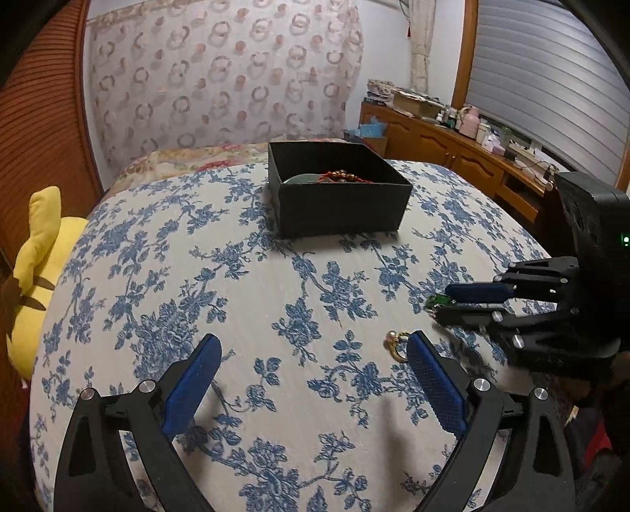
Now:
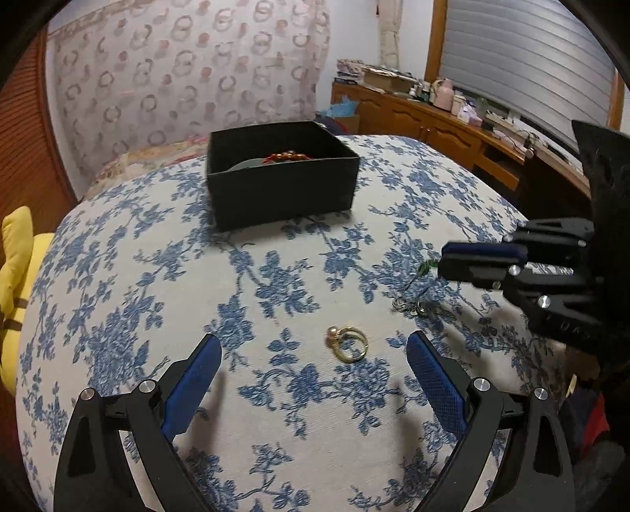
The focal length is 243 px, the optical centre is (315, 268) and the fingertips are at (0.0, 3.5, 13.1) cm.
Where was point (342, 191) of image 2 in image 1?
[394, 214]
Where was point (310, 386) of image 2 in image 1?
[371, 381]
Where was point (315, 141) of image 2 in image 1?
[365, 164]
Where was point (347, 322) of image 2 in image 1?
[400, 328]
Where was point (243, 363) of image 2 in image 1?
[312, 359]
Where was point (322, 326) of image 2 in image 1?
[380, 330]
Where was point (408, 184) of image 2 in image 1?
[444, 212]
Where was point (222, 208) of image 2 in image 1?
[286, 217]
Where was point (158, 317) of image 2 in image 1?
[221, 312]
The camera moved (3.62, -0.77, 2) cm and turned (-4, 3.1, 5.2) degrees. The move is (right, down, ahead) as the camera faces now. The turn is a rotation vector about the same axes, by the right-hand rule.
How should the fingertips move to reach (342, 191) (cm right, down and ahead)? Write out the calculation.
In image 1: (394, 214)
Lens distortion: too large to triangulate
Depth by eye ≈ 21.1 cm
Right of the camera ≈ 2.5 cm
Down from the camera ≈ -6.9 cm
Offset = (right, down, depth) - fingertips = (2.5, -6.9, 21.1) - (0.0, 3.5, 13.1) = (2.5, -10.4, 8.0) cm
Would the fingertips close on that exact spot? no
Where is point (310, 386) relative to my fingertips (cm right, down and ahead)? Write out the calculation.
In image 1: (371, 381)
Lens distortion: too large to triangulate
Depth by eye ≈ 12.3 cm
Right of the camera ≈ -0.3 cm
Down from the camera ≈ 6.5 cm
Offset = (right, down, depth) - fingertips = (-0.3, 6.5, 12.3) - (0.0, 3.5, 13.1) = (-0.3, 3.0, -0.8) cm
Would the fingertips close on that exact spot? no
